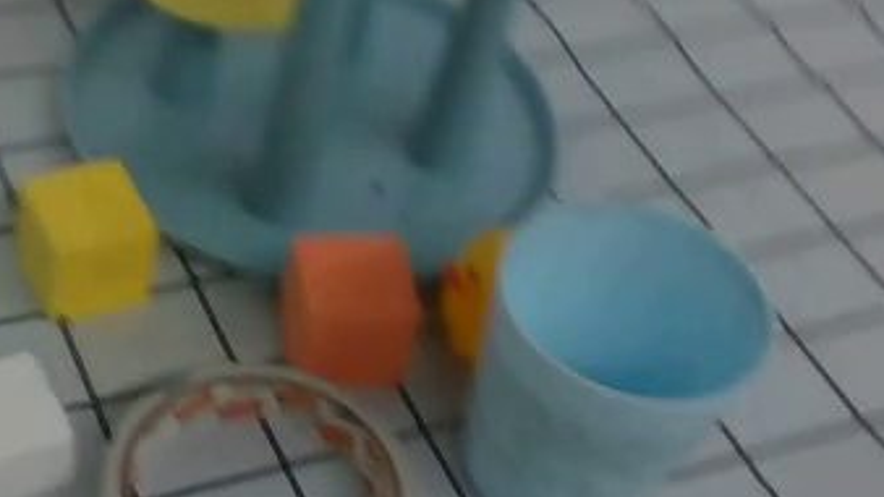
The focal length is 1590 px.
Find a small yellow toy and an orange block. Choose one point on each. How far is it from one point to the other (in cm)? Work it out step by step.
Small yellow toy: at (82, 218), depth ≈ 50.4 cm
Orange block: at (351, 291), depth ≈ 49.6 cm
Difference in the image plane ≈ 8.8 cm
Depth difference = 50.4 - 49.6 = 0.8 cm
Distance = √(difference in the image plane² + depth difference²) = √(8.8² + 0.8²) = 8.8 cm
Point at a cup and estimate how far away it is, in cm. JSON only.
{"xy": [629, 325], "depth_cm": 48.3}
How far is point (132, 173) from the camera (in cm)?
56.9
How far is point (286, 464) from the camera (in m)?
0.49
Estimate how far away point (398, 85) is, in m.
0.62
